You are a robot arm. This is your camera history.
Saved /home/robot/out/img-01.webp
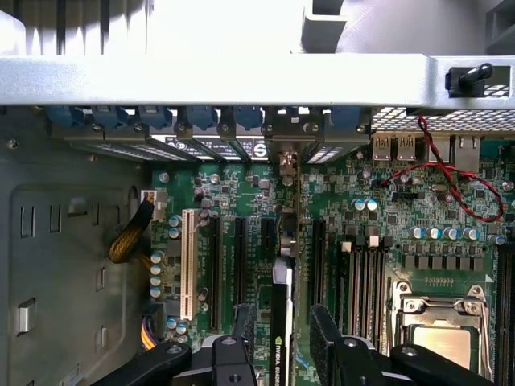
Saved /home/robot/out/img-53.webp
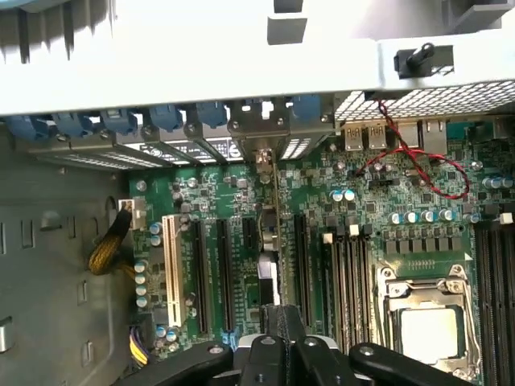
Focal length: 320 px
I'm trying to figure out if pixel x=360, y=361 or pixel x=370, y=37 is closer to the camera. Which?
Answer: pixel x=360, y=361
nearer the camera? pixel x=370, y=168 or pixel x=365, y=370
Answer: pixel x=365, y=370
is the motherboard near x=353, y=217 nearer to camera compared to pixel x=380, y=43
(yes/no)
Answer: No
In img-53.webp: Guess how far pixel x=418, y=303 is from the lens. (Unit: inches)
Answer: 9.7
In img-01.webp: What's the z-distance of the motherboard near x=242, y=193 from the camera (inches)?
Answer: 10.1
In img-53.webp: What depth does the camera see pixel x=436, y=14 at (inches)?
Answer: 10.6
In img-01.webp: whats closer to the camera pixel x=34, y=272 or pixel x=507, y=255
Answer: pixel x=34, y=272
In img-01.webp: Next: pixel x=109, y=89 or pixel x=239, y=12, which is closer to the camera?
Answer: pixel x=109, y=89
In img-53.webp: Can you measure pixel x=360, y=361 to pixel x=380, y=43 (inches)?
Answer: 3.9
